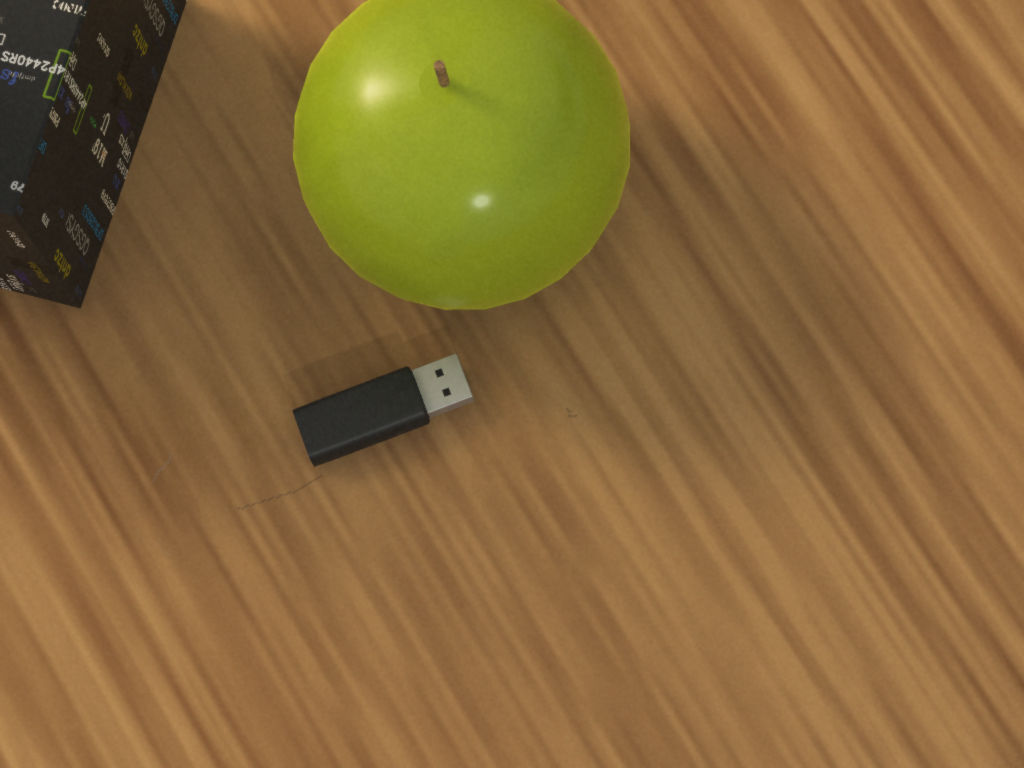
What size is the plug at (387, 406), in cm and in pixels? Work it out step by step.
Real span ≈ 4.3 cm
Edges: (302, 438), (465, 377)
Span in pixels = √((465 - 302)² + (438 - 377)²) = 174 px
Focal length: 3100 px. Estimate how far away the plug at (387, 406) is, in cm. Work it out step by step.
Distance from the camera = focal length × real span / span in pixels = 3100 × 4.3 / 174 = 76.6 cm
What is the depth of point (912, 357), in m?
0.756
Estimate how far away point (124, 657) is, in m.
0.753
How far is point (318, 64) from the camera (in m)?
0.730
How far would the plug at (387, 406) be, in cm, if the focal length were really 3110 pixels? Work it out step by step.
Distance from the camera = focal length × real span / span in pixels = 3110 × 4.3 / 174 = 76.9 cm
